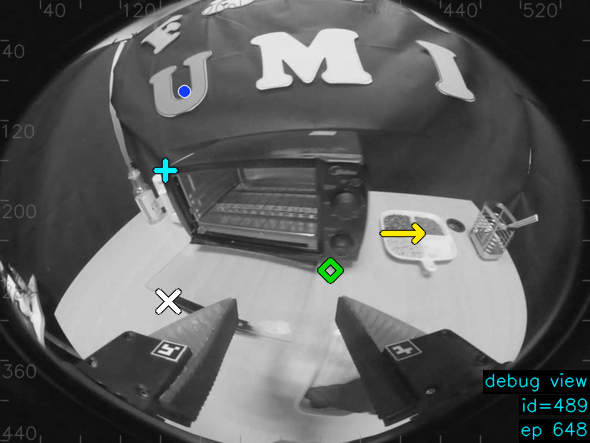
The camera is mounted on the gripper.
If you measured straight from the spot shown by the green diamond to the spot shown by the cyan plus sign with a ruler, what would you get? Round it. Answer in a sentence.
The real-world distance between the spot shown by the green diamond and the spot shown by the cyan plus sign is approximately 0.36 m.
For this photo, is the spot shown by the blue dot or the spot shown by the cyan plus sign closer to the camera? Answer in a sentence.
Looking at the spot shown by the blue dot and the spot shown by the cyan plus sign, what sits nearer the lens is the spot shown by the cyan plus sign.
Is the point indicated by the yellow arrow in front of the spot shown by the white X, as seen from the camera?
no
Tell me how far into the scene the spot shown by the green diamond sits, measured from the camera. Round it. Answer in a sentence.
The estimated depth of the spot shown by the green diamond from the camera is 0.32 m.
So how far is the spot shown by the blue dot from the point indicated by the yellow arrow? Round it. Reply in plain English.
Straight-line distance, the spot shown by the blue dot to the point indicated by the yellow arrow: 0.91 m.
